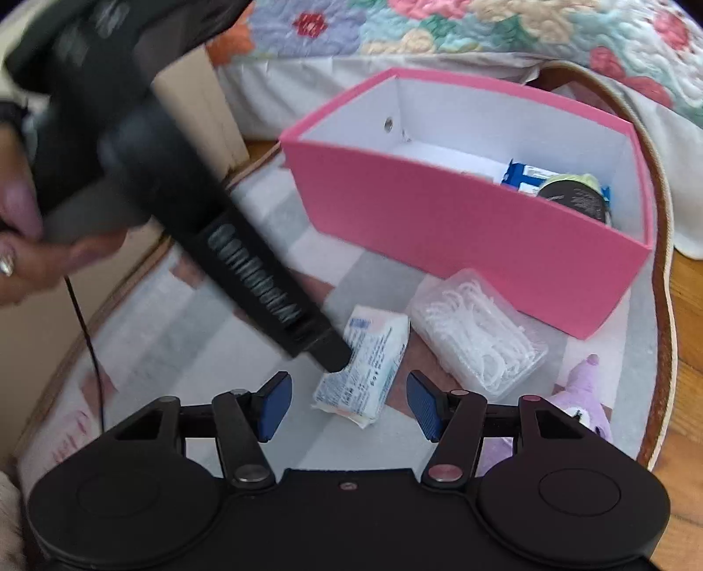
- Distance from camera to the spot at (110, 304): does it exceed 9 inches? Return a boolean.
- true
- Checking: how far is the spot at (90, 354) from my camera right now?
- Roughly 11.8 inches.
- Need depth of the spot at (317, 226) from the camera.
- Close to 12.8 inches.
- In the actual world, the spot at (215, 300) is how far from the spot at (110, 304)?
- ~7.0 inches
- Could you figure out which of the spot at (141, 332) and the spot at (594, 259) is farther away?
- The spot at (141, 332) is deeper.
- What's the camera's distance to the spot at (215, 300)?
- Estimated at 12.1 inches.
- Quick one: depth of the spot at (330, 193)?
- The camera is 10.6 inches from the spot at (330, 193).
